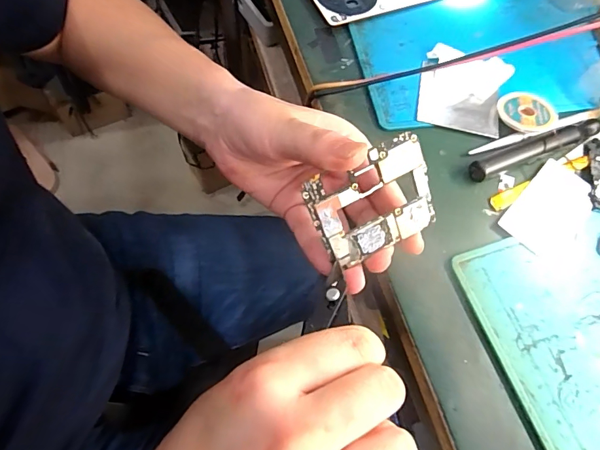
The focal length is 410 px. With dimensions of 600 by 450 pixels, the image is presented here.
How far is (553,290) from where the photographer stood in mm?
288

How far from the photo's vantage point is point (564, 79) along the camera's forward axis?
1.222 ft

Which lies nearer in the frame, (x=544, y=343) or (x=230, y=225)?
(x=544, y=343)

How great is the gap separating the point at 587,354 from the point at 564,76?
245 mm

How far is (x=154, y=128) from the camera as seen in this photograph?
120.6 centimetres

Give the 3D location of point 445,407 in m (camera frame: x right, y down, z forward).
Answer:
(0.089, 0.111, 0.253)

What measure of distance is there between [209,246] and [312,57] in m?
0.260

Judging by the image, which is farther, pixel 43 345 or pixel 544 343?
pixel 43 345

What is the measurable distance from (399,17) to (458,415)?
33.6cm

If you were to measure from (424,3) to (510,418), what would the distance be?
1.165 ft

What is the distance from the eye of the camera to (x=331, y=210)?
8.47 inches

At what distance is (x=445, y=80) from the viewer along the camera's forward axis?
0.360m

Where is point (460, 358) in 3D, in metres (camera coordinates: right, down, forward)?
(0.102, 0.085, 0.265)

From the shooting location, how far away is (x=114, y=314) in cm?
37.8

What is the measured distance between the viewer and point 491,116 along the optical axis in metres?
0.348

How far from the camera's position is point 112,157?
117.3cm

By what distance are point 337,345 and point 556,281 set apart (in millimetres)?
206

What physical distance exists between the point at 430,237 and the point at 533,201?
0.298ft

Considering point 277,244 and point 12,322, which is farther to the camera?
point 277,244

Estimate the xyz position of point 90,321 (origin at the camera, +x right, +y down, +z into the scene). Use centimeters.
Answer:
(-17.2, 7.9, 34.0)

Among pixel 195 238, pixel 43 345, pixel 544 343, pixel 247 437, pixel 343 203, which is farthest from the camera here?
pixel 195 238

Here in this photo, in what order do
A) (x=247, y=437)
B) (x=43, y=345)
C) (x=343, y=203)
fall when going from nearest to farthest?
(x=247, y=437) < (x=343, y=203) < (x=43, y=345)

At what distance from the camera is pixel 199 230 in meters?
0.525
